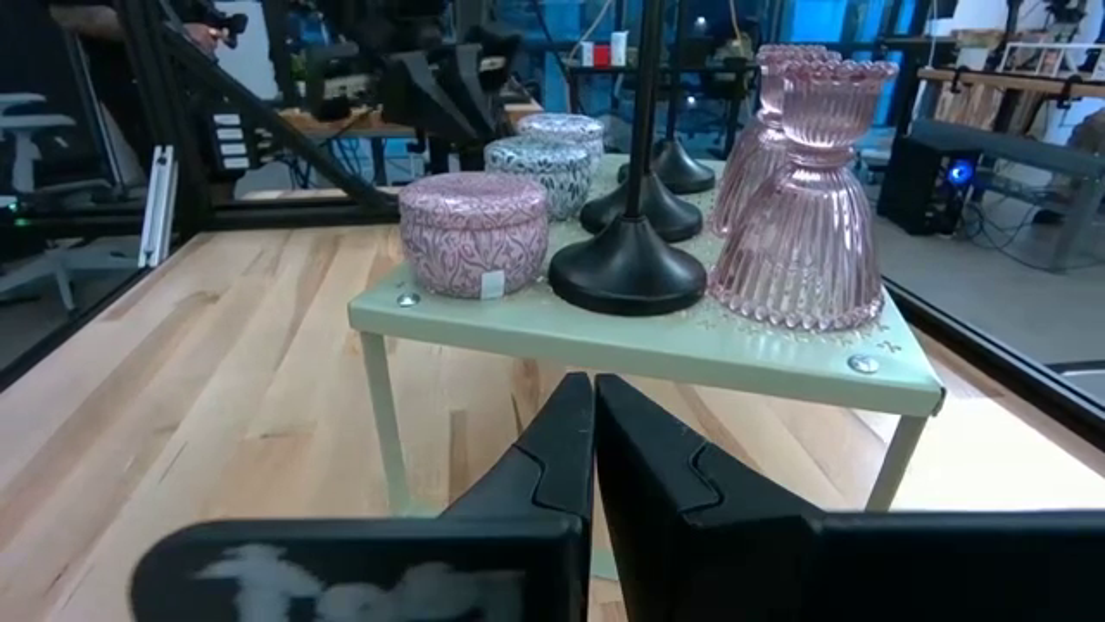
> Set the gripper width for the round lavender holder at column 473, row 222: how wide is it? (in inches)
2.3 in.
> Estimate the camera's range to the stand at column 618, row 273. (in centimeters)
22.4 cm.
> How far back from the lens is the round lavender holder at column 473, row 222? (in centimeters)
21.1 cm.
